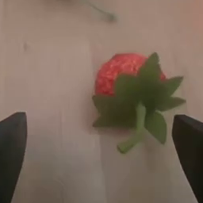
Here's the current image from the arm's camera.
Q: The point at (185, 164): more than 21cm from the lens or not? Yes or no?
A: no
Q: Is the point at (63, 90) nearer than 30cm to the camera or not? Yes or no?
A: yes
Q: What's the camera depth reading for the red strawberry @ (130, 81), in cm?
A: 9.8cm
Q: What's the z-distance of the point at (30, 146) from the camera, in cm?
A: 11.1cm
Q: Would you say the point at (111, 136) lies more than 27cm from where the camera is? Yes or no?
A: no
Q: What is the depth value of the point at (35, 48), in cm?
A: 13.0cm
